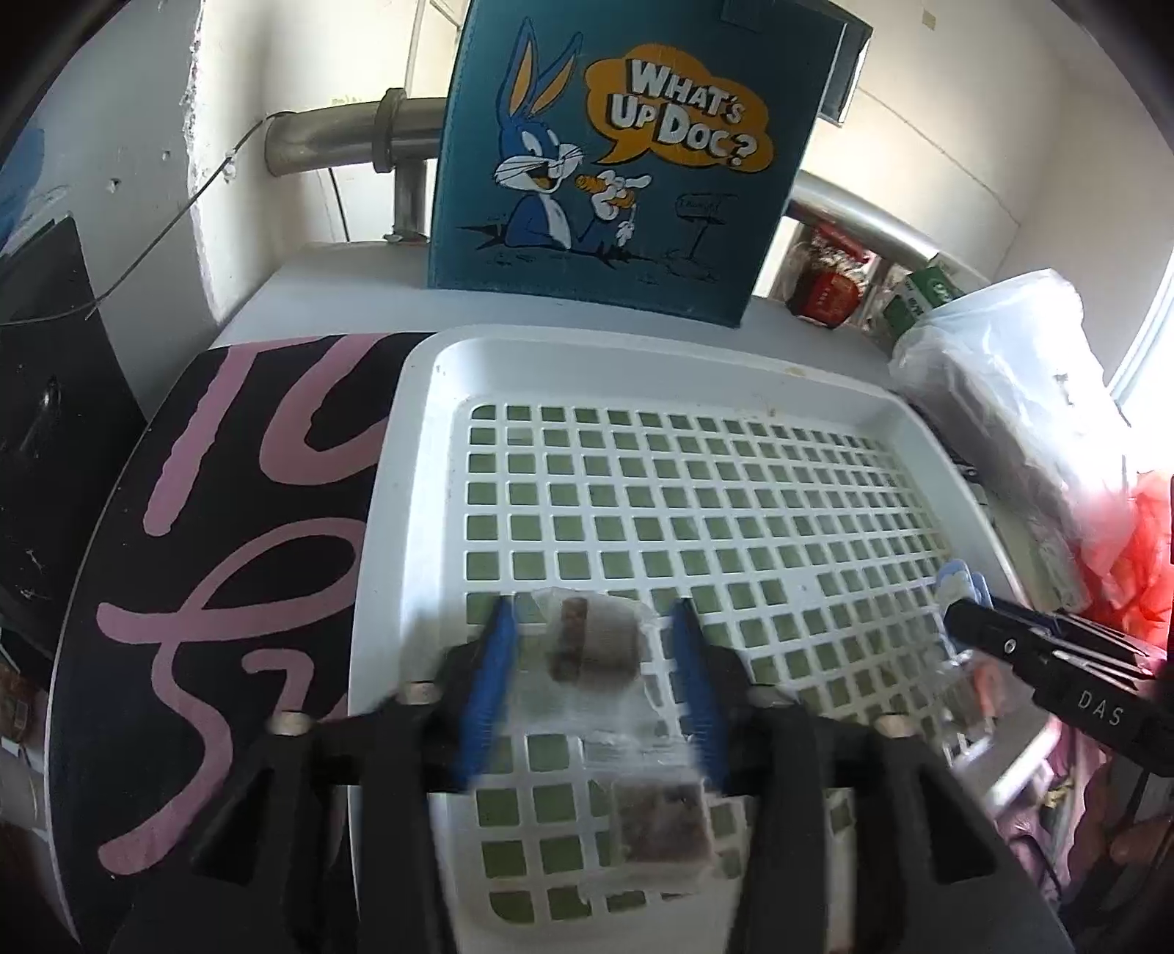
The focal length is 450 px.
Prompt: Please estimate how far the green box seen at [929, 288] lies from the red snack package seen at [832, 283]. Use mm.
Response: 126 mm.

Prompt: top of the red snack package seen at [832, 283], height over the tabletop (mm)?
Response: 96 mm.

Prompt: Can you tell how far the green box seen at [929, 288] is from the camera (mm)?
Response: 346 mm.

